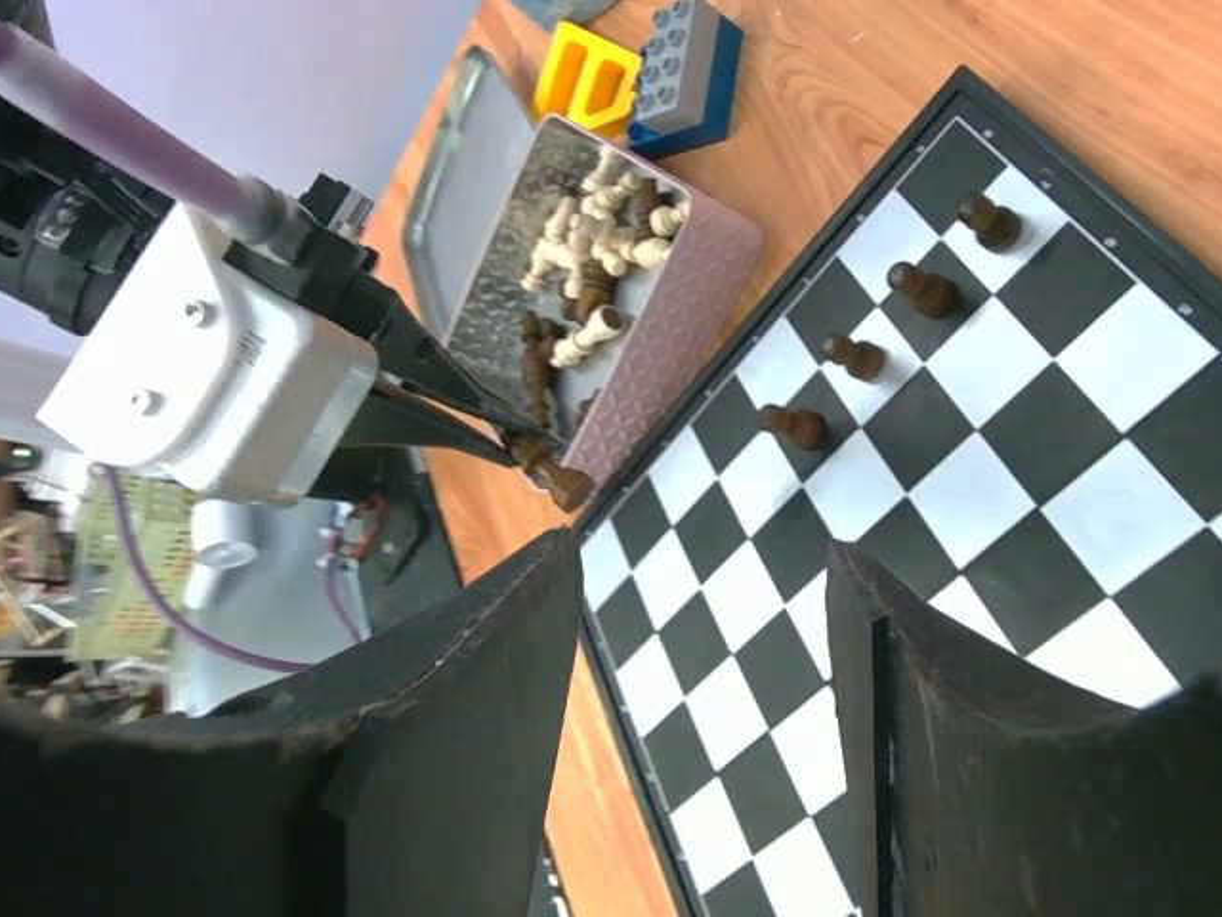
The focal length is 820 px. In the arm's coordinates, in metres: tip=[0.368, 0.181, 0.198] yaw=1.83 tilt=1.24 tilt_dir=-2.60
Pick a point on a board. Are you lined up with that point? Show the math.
Board: at (1102, 467)
Where the gripper would land, going straight down: (1036, 605)
Gap right in the picture ≈ 0.027 m
Gap up in the picture ≈ 0.043 m
Picture right, in the arm's axes = (cos(yaw), sin(yaw)) = (cos(1.83), sin(1.83)) = (-0.256, 0.967)
Picture up, in the arm's axes = (-sin(yaw), cos(yaw)) = (-0.967, -0.256)
Move = gap right × picture right + gap up × picture up = 0.027 × (-0.256, 0.967) + 0.043 × (-0.967, -0.256) = (-0.048, 0.015) m
Target = tip + move = (0.368, 0.181) + (-0.048, 0.015) = (0.320, 0.196) m
Distance to move = √((-0.048)² + 0.015²) = 0.050 m
Lined up (within 0.02 m)? 0.050 ≥ 0.02, so no
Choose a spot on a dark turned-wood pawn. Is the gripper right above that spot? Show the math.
Dark turned-wood pawn: at (928, 291)
Where the gripper would land, going straight down: (1036, 605)
Gap right in the picture ≈ -0.023 m
Gap up in the picture ≈ 0.115 m
Picture right, in the arm's axes = (cos(yaw), sin(yaw)) = (cos(1.83), sin(1.83)) = (-0.256, 0.967)
Picture up, in the arm's axes = (-sin(yaw), cos(yaw)) = (-0.967, -0.256)
Move = gap right × picture right + gap up × picture up = -0.023 × (-0.256, 0.967) + 0.115 × (-0.967, -0.256) = (-0.105, -0.052) m
Target = tip + move = (0.368, 0.181) + (-0.105, -0.052) = (0.263, 0.129) m
Distance to move = √((-0.105)² + (-0.052)²) = 0.117 m
Lined up (within 0.02 m)? 0.117 ≥ 0.02, so no
